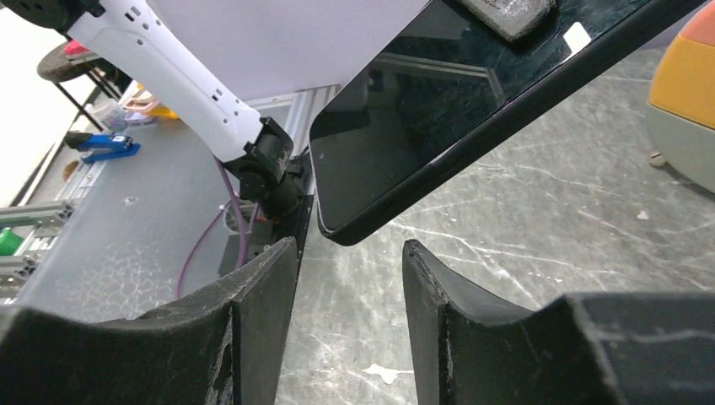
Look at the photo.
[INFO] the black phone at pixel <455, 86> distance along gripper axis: 28 mm
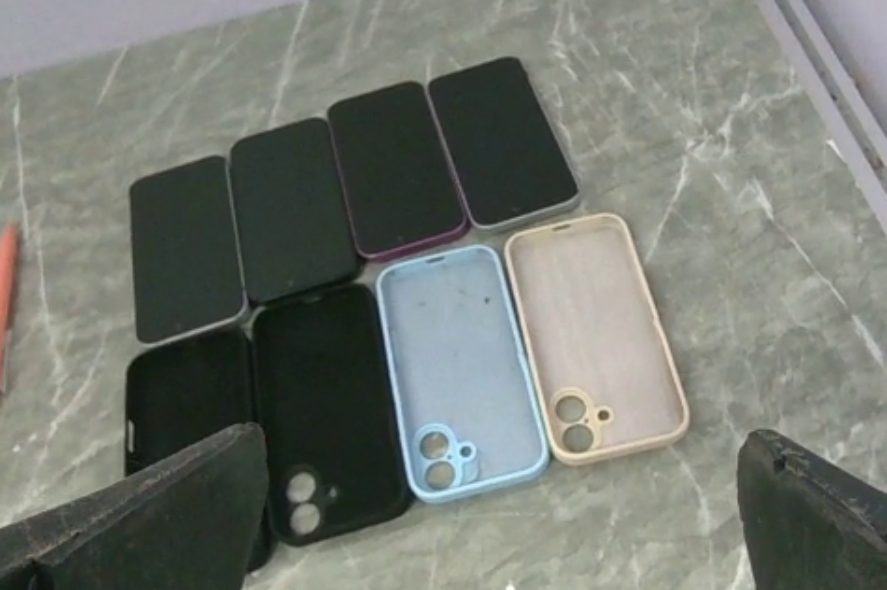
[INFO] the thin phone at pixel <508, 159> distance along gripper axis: 348 mm
